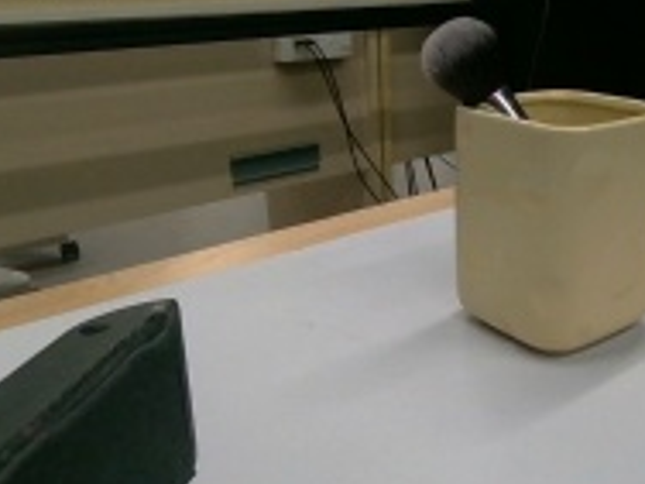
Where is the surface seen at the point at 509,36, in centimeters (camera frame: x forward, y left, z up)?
(146.1, -37.3, 41.0)

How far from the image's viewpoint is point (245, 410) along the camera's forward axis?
1.052 feet

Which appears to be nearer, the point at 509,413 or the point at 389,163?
the point at 509,413

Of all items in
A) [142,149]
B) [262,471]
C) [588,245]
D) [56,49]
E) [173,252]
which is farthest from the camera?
[173,252]

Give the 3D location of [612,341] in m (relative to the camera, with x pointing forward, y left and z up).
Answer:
(0.346, -0.142, -0.049)

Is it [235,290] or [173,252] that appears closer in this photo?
[235,290]

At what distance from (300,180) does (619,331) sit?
1371 mm

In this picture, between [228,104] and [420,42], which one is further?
[420,42]

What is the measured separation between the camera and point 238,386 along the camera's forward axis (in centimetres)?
34.0

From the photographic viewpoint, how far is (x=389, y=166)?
178.7 cm

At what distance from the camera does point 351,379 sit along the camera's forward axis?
0.335 m

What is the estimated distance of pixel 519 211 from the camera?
0.320 meters

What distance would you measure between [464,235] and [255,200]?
2.100 metres

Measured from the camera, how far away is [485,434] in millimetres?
285

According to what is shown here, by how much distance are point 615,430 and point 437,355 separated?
97mm

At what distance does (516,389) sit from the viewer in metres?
0.314

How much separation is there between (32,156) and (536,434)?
1297 mm

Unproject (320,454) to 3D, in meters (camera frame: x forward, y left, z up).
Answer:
(0.285, 0.000, -0.081)

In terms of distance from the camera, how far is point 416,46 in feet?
5.636

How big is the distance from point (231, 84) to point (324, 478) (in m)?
1.343

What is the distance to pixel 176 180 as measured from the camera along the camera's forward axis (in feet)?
5.122

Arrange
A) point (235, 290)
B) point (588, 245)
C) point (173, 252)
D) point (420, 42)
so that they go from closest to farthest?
point (588, 245) < point (235, 290) < point (420, 42) < point (173, 252)

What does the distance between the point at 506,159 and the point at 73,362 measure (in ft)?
0.873
